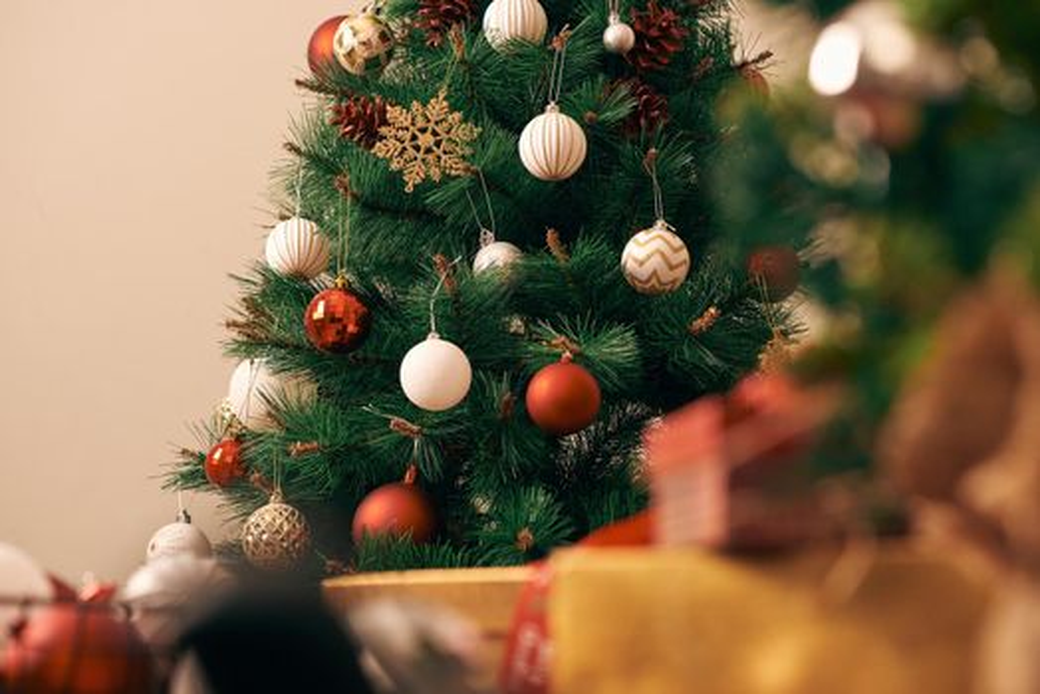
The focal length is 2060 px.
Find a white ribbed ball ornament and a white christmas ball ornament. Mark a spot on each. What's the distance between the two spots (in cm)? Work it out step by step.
White ribbed ball ornament: pixel (260, 393), depth: about 200.2 cm
White christmas ball ornament: pixel (171, 595), depth: about 136.7 cm
Difference across the image: about 12.2 cm
Depth difference = 200.2 - 136.7 = 63.5 cm
Straight-line distance = sqrt(difference across the image^2 + depth difference^2) = sqrt(12.2^2 + 63.5^2) = 64.7 cm
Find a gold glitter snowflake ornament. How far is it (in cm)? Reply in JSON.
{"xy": [425, 141], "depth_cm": 189.3}
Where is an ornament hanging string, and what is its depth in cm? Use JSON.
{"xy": [342, 236], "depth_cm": 198.3}
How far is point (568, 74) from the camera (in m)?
1.961
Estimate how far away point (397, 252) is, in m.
1.986
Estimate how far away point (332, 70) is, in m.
2.010
